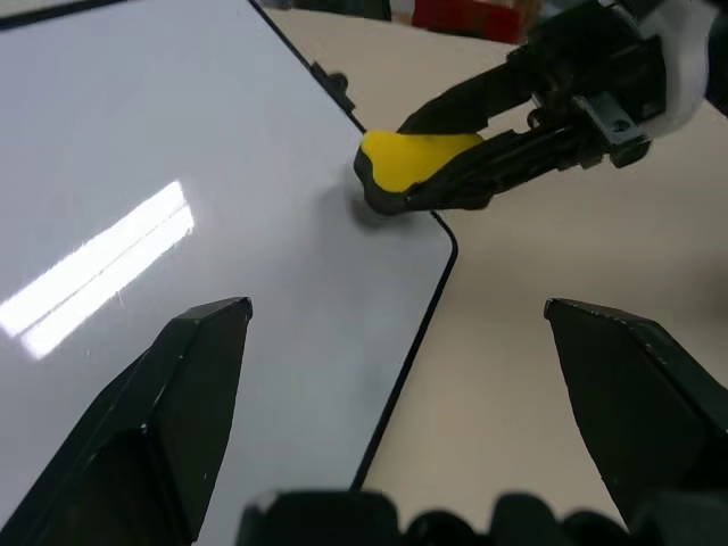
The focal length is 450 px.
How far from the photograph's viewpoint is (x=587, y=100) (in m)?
0.17

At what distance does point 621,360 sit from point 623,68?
0.466 feet

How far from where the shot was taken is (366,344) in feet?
0.65

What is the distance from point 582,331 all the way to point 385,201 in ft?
0.39

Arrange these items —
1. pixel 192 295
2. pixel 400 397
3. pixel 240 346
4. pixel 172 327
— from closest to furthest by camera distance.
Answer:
pixel 172 327
pixel 240 346
pixel 192 295
pixel 400 397

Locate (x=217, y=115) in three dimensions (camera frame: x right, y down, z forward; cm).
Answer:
(-6.2, -6.8, 19.1)

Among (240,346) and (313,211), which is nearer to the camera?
(240,346)

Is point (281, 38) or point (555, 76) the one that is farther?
point (281, 38)

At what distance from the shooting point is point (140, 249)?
147 mm

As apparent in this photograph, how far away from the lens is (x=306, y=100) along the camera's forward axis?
0.23 meters

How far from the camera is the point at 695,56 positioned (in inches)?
6.43

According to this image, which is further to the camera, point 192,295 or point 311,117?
point 311,117

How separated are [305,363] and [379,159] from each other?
0.09 metres

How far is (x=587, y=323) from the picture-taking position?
88 millimetres

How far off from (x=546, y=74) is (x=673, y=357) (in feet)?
0.51

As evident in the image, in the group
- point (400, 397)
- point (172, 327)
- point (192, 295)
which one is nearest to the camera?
point (172, 327)

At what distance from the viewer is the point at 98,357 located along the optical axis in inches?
5.03

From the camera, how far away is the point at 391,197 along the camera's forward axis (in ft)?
0.63

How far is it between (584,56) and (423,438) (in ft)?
0.55

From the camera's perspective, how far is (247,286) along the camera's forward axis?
0.17m

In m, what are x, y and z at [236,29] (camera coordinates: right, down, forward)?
(-0.064, -0.122, 0.220)

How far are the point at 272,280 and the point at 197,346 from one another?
0.10 metres

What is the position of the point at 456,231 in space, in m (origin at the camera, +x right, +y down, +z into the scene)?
(0.059, -0.028, 0.287)
